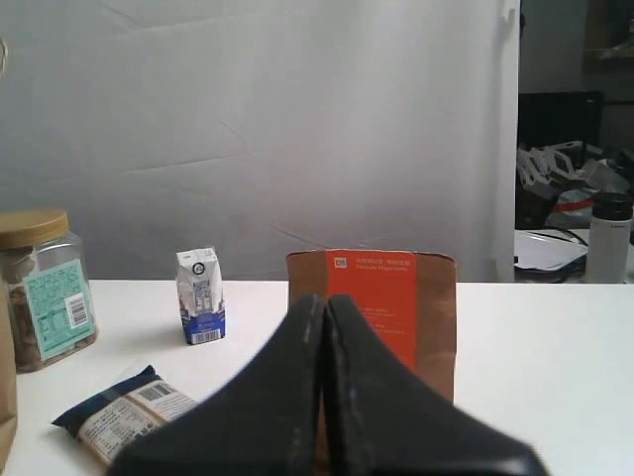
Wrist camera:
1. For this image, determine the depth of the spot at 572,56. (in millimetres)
Roughly 4365 mm.
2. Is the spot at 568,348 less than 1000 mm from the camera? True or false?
True.
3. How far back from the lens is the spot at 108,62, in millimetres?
Roughly 940 mm.
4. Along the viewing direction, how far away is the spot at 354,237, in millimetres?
Roughly 999 mm.
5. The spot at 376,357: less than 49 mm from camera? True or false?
False.
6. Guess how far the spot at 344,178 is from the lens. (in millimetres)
Roughly 972 mm.
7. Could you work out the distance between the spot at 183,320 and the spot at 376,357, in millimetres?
Roughly 535 mm.
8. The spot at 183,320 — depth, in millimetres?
Roughly 583 mm.
